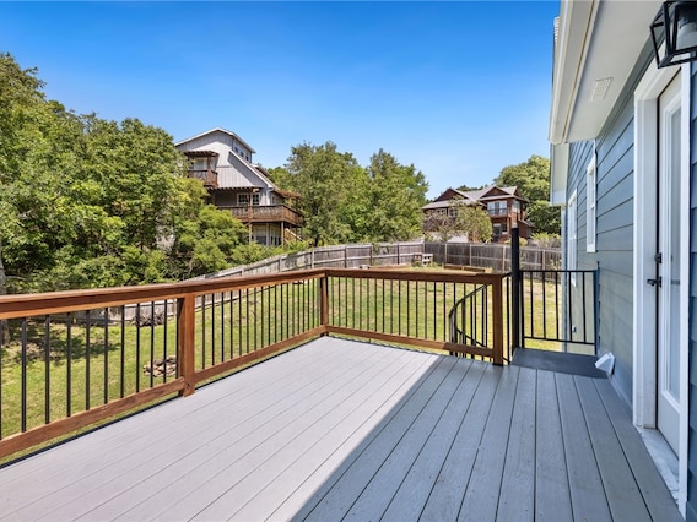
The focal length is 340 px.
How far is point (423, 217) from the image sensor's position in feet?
84.5

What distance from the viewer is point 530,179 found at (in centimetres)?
3237

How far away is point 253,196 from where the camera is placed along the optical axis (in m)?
19.5

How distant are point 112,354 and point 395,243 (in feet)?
42.6

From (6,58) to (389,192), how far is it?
1593 centimetres

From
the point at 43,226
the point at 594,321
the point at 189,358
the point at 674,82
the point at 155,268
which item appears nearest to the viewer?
the point at 674,82

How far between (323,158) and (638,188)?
57.2 ft

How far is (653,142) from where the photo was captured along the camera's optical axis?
2222 mm

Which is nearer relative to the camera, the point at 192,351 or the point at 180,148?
the point at 192,351

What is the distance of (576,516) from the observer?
1476 millimetres

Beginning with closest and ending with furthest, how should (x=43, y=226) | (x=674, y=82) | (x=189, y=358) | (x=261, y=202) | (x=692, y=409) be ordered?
(x=692, y=409)
(x=674, y=82)
(x=189, y=358)
(x=43, y=226)
(x=261, y=202)

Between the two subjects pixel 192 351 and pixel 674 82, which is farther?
pixel 192 351

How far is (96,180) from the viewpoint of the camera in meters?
11.0

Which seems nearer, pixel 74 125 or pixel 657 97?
pixel 657 97

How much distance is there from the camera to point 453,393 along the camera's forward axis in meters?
2.72

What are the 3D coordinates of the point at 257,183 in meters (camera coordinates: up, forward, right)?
(4.45, 19.35, -5.25)

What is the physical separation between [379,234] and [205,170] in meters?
10.3

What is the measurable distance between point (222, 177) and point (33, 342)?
1285 centimetres

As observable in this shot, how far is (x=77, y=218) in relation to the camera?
30.1 ft

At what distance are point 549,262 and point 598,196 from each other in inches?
442

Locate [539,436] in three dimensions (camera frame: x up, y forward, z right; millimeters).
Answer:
(-1050, 2122, 1131)

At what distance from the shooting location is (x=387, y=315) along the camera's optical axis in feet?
28.6

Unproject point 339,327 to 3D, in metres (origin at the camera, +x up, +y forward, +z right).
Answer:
(-0.82, 4.26, -0.13)
